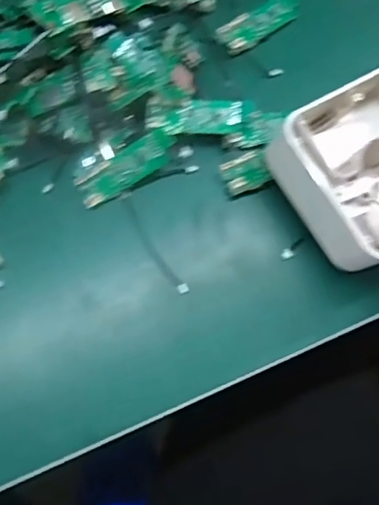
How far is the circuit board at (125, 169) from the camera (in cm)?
34.1
